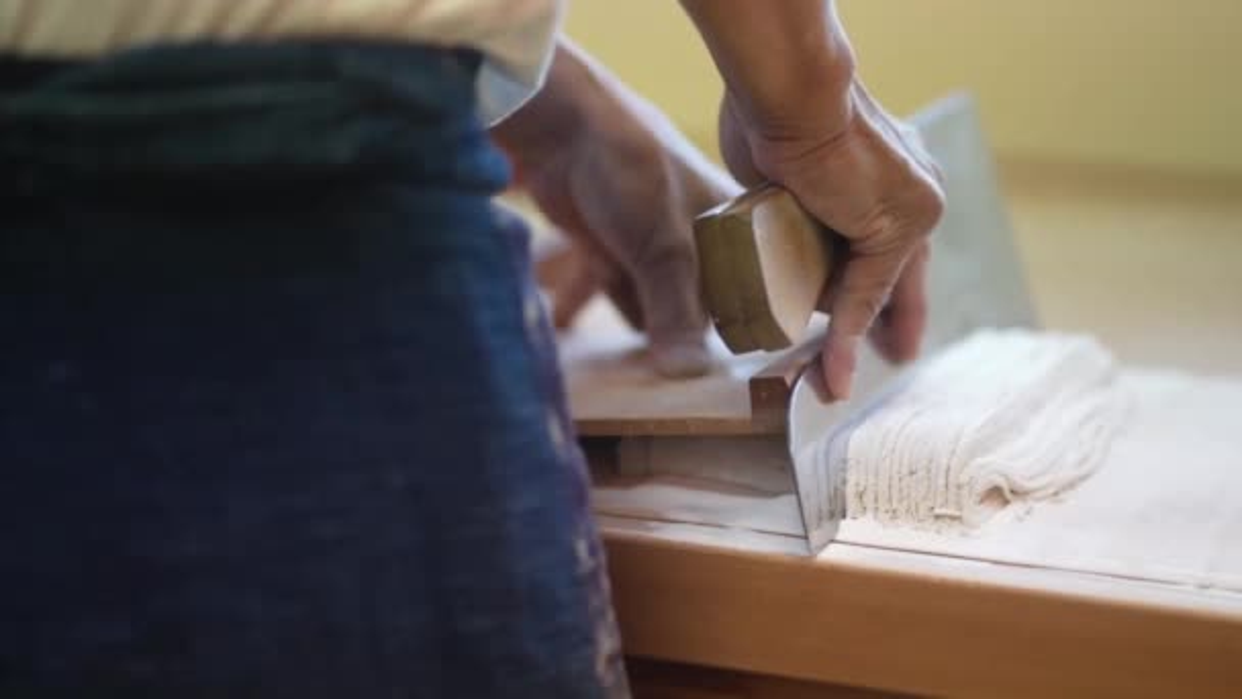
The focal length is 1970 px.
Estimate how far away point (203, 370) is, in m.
0.852
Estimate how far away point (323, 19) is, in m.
0.852
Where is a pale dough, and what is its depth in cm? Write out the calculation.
Pixel: (985, 432)
Edges: (846, 489), (1116, 375)
Apparent size = √((1116 − 846)² + (489 − 375)²) = 293 px
Physical size ≈ 16.4 cm
Depth = focal length × physical size ÷ apparent size = 1970 × 16.4 ÷ 293 = 110.3 cm
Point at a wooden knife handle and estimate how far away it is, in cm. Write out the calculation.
Pixel: (765, 268)
Edges: (756, 348), (771, 184)
Apparent size = √((771 − 756)² + (348 − 184)²) = 165 px
Physical size ≈ 8.8 cm
Depth = focal length × physical size ÷ apparent size = 1970 × 8.8 ÷ 165 = 105.1 cm
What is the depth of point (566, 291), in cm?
149.8
